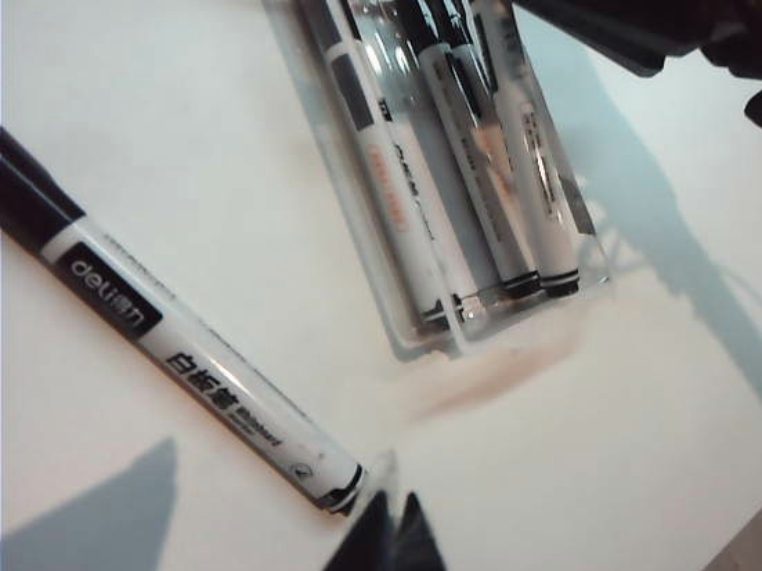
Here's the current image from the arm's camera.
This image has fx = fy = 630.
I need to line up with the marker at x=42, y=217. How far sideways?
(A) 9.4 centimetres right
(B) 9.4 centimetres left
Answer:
B
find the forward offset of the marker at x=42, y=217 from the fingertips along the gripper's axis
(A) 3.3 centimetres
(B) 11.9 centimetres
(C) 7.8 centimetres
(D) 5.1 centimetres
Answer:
C
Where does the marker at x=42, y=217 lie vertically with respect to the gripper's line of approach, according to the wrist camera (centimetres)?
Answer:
1.4 centimetres up
